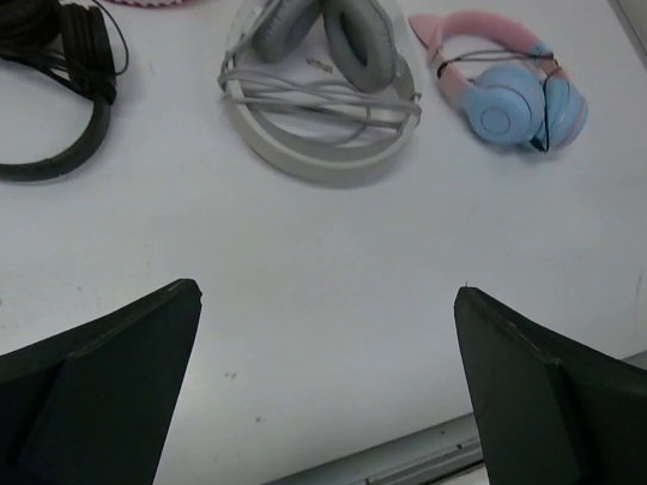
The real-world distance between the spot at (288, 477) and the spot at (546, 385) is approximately 0.326 m.
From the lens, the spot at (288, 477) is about 0.361 m away.
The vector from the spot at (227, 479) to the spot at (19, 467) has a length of 0.313 m.
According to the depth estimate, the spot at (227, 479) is 0.349 m from the camera.
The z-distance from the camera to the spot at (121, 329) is 0.102 m.
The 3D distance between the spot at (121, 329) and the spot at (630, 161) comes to 0.700 m.
